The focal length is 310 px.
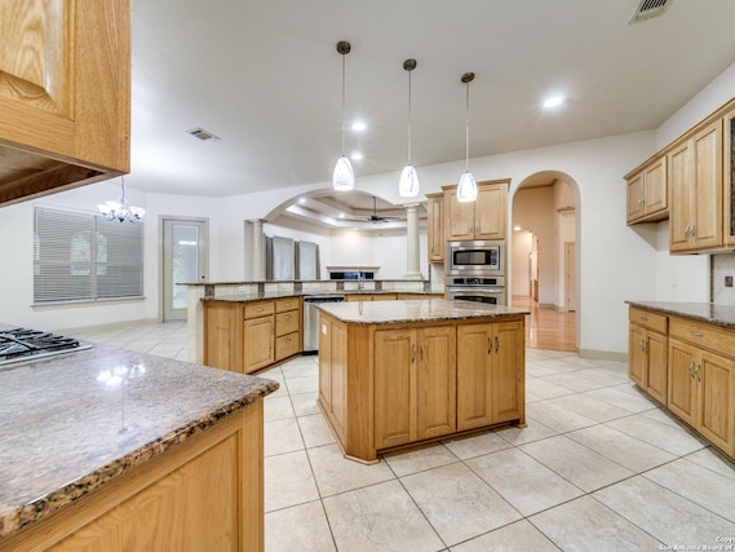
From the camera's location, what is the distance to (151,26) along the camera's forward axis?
6.80ft

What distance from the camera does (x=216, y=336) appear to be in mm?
3394

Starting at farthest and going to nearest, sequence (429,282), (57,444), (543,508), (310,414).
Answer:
(429,282)
(310,414)
(543,508)
(57,444)

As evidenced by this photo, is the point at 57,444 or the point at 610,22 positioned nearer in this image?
the point at 57,444

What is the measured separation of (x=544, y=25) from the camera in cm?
218

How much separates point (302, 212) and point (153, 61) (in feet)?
17.9

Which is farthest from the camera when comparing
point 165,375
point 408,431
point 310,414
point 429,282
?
point 429,282

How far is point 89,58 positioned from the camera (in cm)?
60

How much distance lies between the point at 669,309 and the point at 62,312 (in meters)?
7.88

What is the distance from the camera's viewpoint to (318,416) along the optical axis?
8.17ft

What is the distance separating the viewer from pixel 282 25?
2110 mm

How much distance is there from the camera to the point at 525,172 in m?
4.32

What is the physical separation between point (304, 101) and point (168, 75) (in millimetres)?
1179

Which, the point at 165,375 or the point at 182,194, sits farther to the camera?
the point at 182,194

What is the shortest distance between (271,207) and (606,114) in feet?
17.4

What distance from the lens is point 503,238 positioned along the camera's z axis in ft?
13.5

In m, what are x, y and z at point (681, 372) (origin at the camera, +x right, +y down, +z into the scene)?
(2.29, 0.71, 2.34)

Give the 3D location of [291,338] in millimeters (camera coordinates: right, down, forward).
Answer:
(-1028, 829, 4048)

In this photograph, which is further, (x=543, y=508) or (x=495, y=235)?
(x=495, y=235)

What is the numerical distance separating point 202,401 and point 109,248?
6653 millimetres

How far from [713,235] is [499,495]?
261 centimetres

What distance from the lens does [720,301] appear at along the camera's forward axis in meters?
2.84

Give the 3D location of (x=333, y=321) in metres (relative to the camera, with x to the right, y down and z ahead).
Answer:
(-0.26, 0.34, 2.26)
